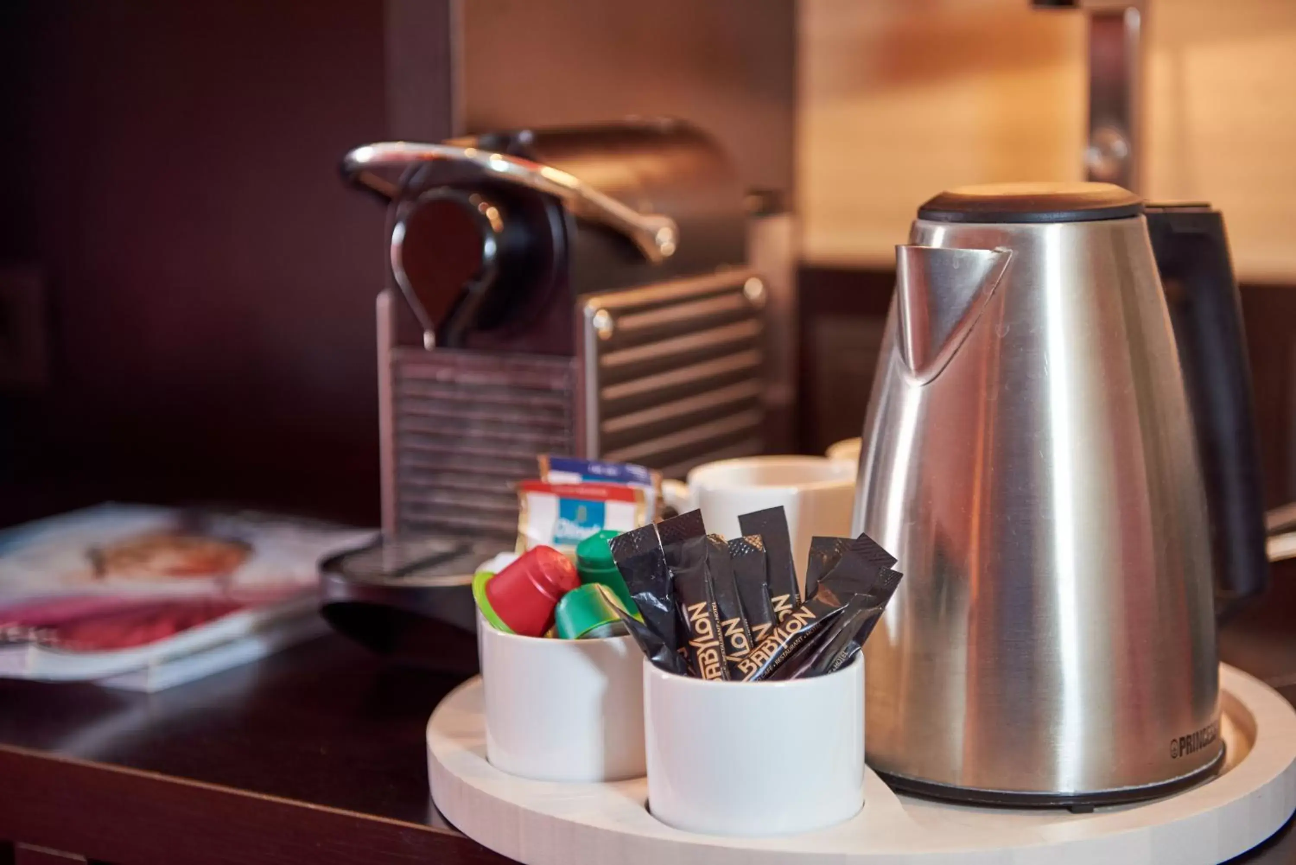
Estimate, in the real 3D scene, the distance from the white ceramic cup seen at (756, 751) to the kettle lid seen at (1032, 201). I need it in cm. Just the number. 19.7
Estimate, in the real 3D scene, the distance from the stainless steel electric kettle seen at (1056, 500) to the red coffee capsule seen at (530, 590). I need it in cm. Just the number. 18.2
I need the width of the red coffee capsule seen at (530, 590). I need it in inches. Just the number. 1.3
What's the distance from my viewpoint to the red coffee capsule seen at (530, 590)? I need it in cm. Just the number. 84.4
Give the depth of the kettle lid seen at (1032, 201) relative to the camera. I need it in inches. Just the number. 31.3
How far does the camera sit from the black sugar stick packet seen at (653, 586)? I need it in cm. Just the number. 80.1
